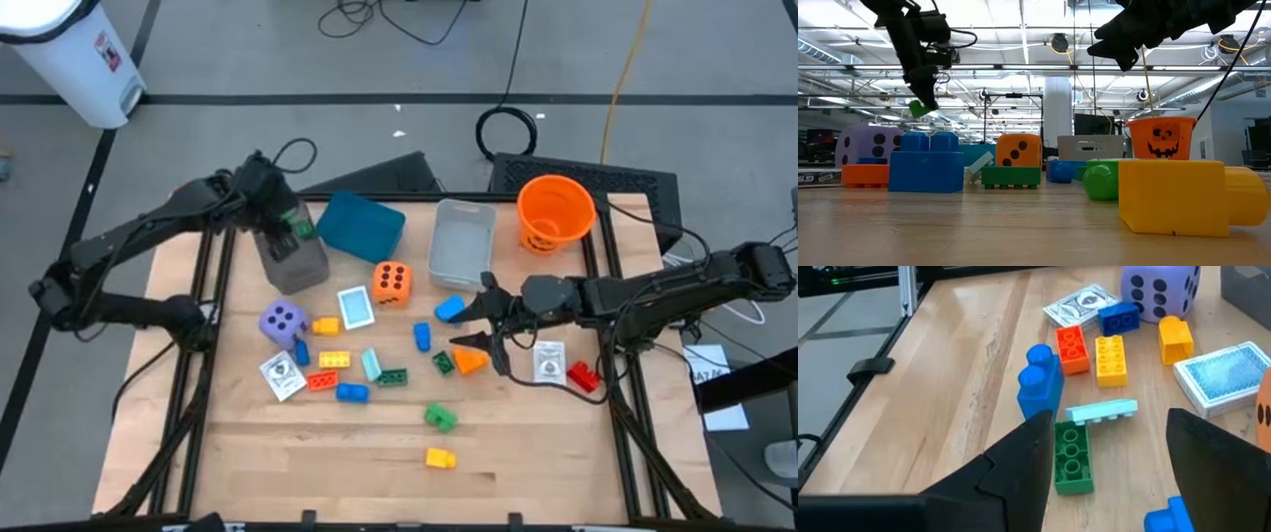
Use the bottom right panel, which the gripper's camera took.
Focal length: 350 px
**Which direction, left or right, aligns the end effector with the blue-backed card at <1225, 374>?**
right

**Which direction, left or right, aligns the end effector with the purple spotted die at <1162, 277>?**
right

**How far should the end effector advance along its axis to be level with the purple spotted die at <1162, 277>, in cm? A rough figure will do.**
32cm

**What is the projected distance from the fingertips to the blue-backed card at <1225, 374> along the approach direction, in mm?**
229mm

